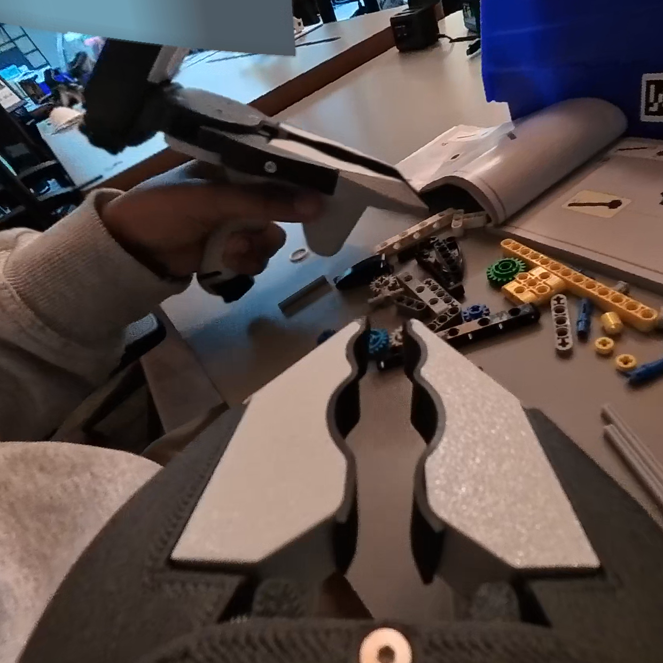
distant one of the surface at 637,525, the surface at 513,221: the surface at 513,221
farther-by the surface at 452,153 vs the surface at 430,410: 28.7cm
farther of the surface at 442,289 and the surface at 37,375: the surface at 37,375
the surface at 452,153 → the surface at 513,221 length: 14.4cm
the surface at 325,333 distance from lens: 26.0cm
the surface at 37,375–the surface at 430,410 distance: 29.3cm
Euclidean distance the surface at 325,333 to the surface at 637,525: 20.7cm
